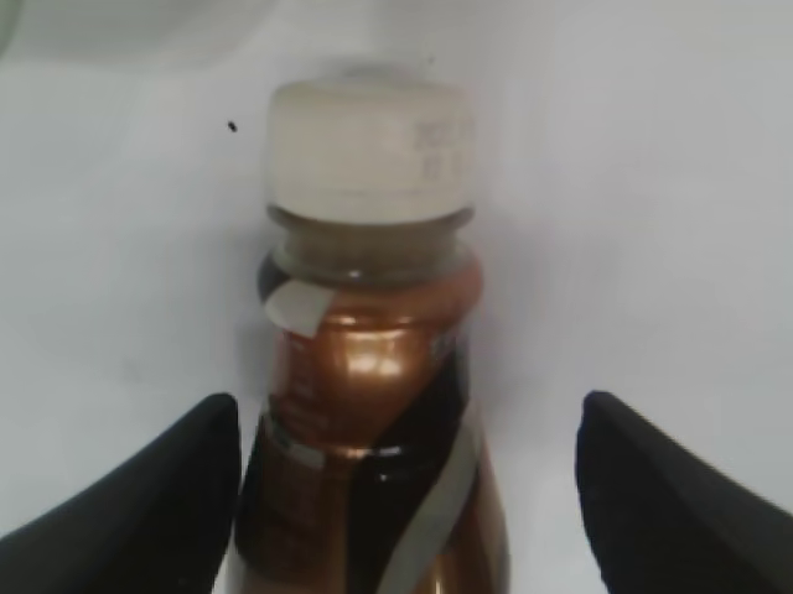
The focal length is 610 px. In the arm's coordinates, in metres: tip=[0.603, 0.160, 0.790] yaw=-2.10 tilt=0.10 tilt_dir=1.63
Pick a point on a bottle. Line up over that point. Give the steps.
Bottle: at (369, 498)
Going straight down, the gripper lands at: (409, 437)
Gap right in the image ≈ -0.004 m
Gap up in the image ≈ 0.006 m (measured parallel to the ground, though from here the point appears below the landing spot)
Image right, in the arm's axes = (cos(yaw), sin(yaw)) = (cos(-2.10), sin(-2.10)) = (-0.505, -0.863)
Image up, in the arm's axes = (-sin(yaw), cos(yaw)) = (0.863, -0.505)
Move = gap right × image right + gap up × image up = -0.004 × (-0.505, -0.863) + 0.006 × (0.863, -0.505) = (0.007, 0.000) m
Target = tip + move = (0.603, 0.160) + (0.007, 0.000) = (0.610, 0.160) m
Distance to move = √(0.007² + 0.000²) = 0.007 m
Lined up to begin with (within 0.02 m)? 0.007 < 0.02, so yes
